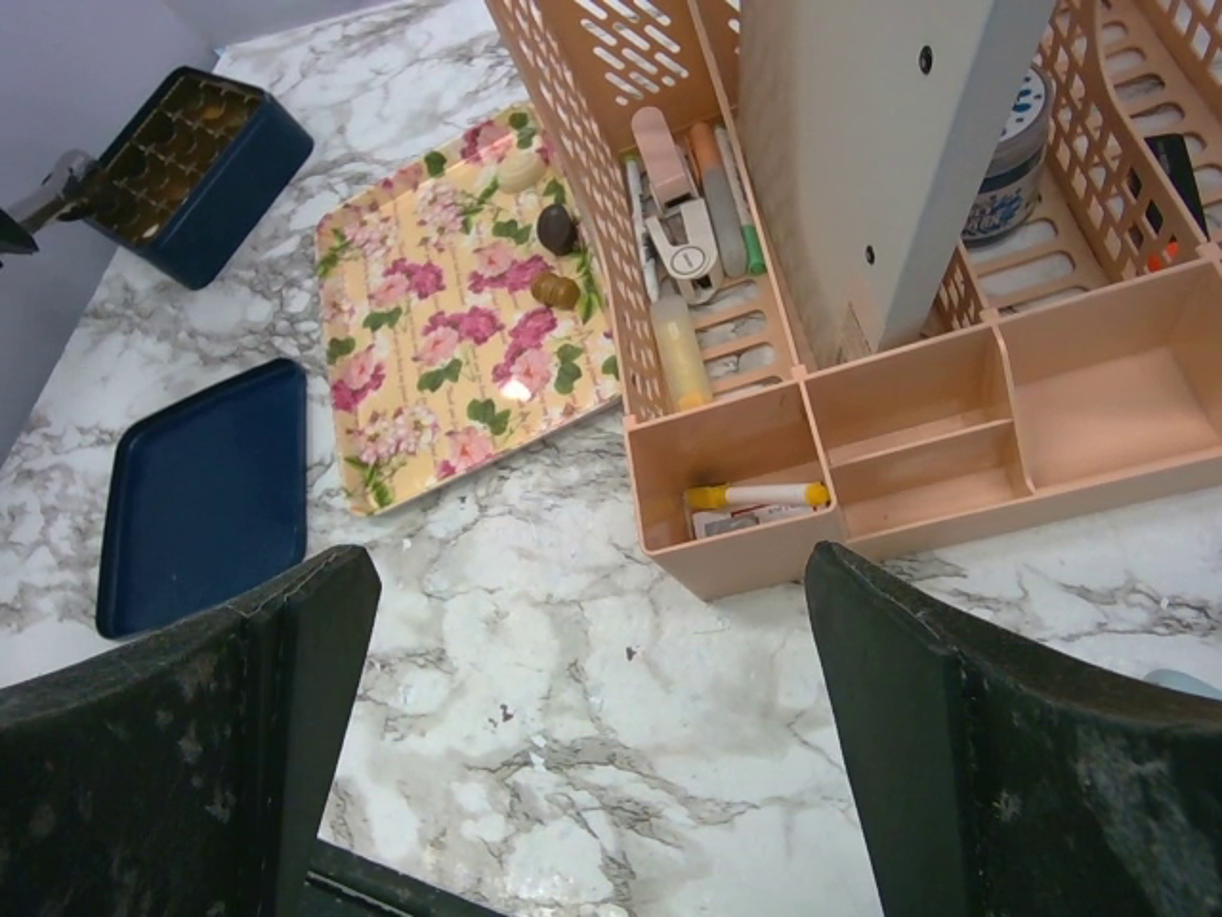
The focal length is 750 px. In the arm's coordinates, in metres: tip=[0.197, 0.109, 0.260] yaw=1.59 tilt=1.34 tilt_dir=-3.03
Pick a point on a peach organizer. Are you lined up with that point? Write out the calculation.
Peach organizer: at (1062, 396)
Where the gripper would land if lowered vertically: (794, 715)
Gap right in the image ~ 0.144 m
Gap up in the image ~ 0.130 m
Image right, in the arm's axes = (cos(yaw), sin(yaw)) = (cos(1.59), sin(1.59)) = (-0.019, 1.000)
Image up, in the arm's axes = (-sin(yaw), cos(yaw)) = (-1.000, -0.019)
Move = gap right * image right + gap up * image up = 0.144 * (-0.019, 1.000) + 0.130 * (-1.000, -0.019) = (-0.133, 0.142) m
New position = tip + move = (0.197, 0.109) + (-0.133, 0.142) = (0.064, 0.251) m
Length of the move = sqrt((-0.133)**2 + 0.142**2) = 0.195 m
Lined up (within 0.02 m)? 0.195 >= 0.02, so no
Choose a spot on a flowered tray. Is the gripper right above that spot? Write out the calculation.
Flowered tray: at (451, 367)
Where the gripper would land if lowered vertically: (794, 715)
Gap right in the image ~ -0.207 m
Gap up in the image ~ 0.240 m
Image right, in the arm's axes = (cos(yaw), sin(yaw)) = (cos(1.59), sin(1.59)) = (-0.019, 1.000)
Image up, in the arm's axes = (-sin(yaw), cos(yaw)) = (-1.000, -0.019)
Move = gap right * image right + gap up * image up = -0.207 * (-0.019, 1.000) + 0.240 * (-1.000, -0.019) = (-0.236, -0.212) m
New position = tip + move = (0.197, 0.109) + (-0.236, -0.212) = (-0.039, -0.103) m
Length of the move = sqrt((-0.236)**2 + (-0.212)**2) = 0.317 m
Lined up (within 0.02 m)? 0.317 >= 0.02, so no
